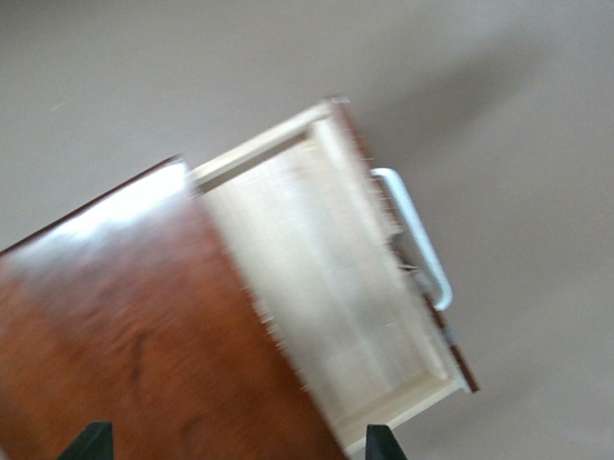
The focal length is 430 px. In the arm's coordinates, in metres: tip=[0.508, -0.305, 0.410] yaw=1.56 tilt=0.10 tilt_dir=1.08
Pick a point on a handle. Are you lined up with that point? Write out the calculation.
Handle: pixel (389, 177)
Going straight down, the gripper lands at: (234, 312)
Offset right in the picture ≈ 0.155 m
Offset up in the picture ≈ 0.117 m
Picture right, in the arm's axes = (cos(yaw), sin(yaw)) = (cos(1.56), sin(1.56)) = (0.011, 1.000)
Picture up, in the arm's axes = (-sin(yaw), cos(yaw)) = (-1.000, 0.011)
Move = offset right × picture right + offset up × picture up = 0.155 × (0.011, 1.000) + 0.117 × (-1.000, 0.011) = (-0.115, 0.156) m
Goal = tip + move = (0.508, -0.305) + (-0.115, 0.156) = (0.393, -0.149) m
Distance to move = √((-0.115)² + 0.156²) = 0.194 m
Lined up (within 0.02 m)? 0.194 ≥ 0.02, so no
